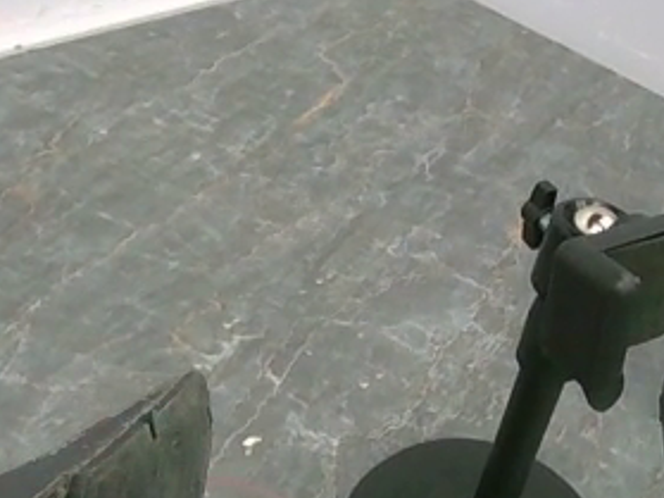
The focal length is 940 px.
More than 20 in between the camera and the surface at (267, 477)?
No.
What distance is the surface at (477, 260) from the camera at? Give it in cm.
53.7
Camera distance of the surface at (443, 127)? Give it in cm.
65.8
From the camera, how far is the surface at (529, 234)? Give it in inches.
11.4
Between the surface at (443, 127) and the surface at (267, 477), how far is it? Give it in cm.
33.3
